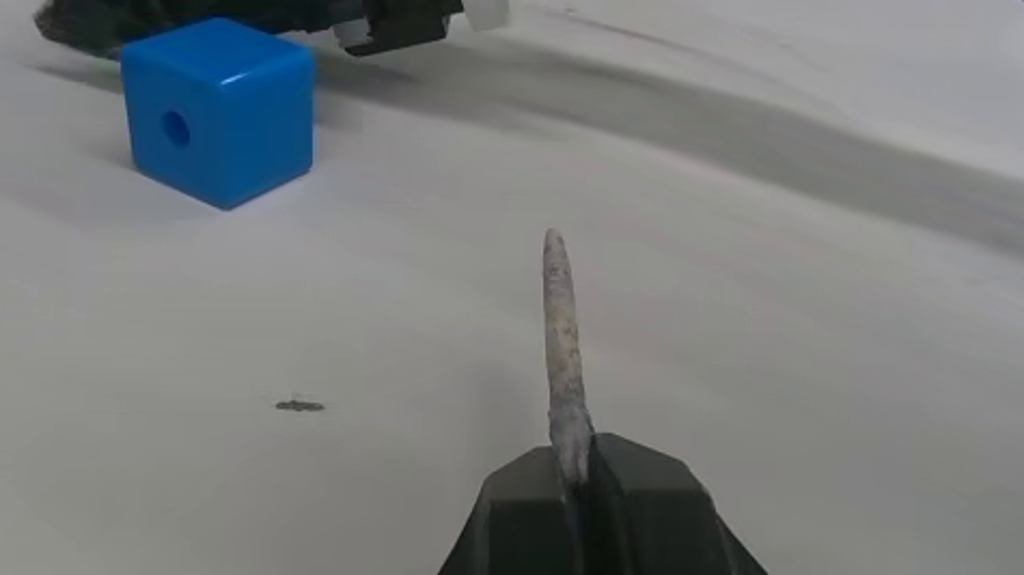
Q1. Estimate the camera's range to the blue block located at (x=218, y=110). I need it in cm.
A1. The depth is 17.0 centimeters.

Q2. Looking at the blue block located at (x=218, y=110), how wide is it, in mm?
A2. 39 millimeters or so.

